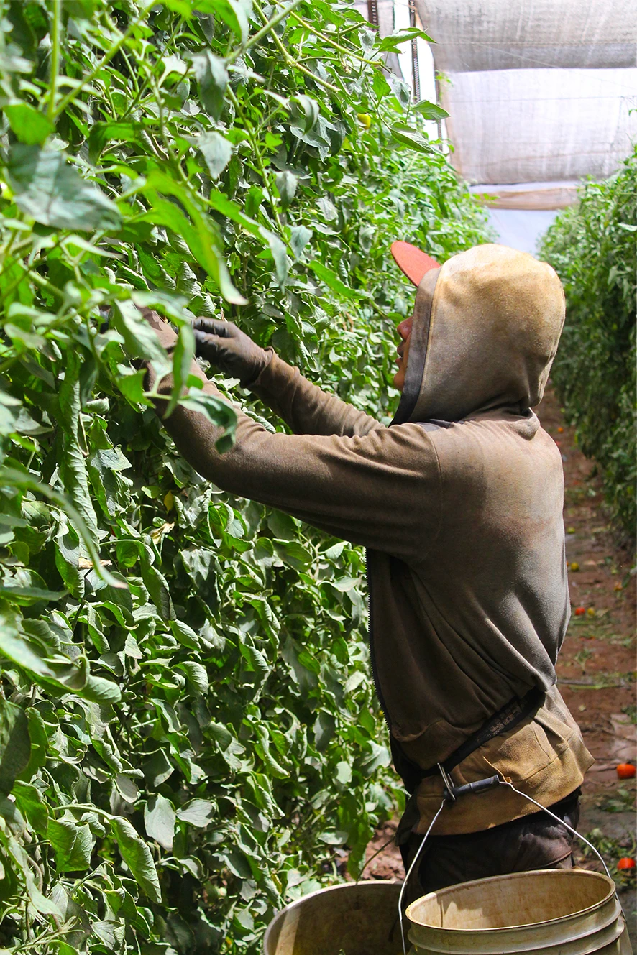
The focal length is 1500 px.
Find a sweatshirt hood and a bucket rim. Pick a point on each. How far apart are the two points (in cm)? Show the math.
Sweatshirt hood: pixel (482, 335), depth ≈ 222.0 cm
Bucket rim: pixel (518, 875), depth ≈ 220.3 cm
Offset in the image plane ≈ 79.9 cm
Depth offset = 222.0 - 220.3 = 1.7 cm
Total distance = √(offset in the image plane² + depth offset²) = √(79.9² + 1.7²) = 79.9 cm
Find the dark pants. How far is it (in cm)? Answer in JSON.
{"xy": [494, 850], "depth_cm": 225.1}
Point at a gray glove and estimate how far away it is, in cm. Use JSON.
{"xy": [229, 350], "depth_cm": 218.5}
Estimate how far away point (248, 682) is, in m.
2.478
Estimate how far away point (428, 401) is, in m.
2.246
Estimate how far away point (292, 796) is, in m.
2.837
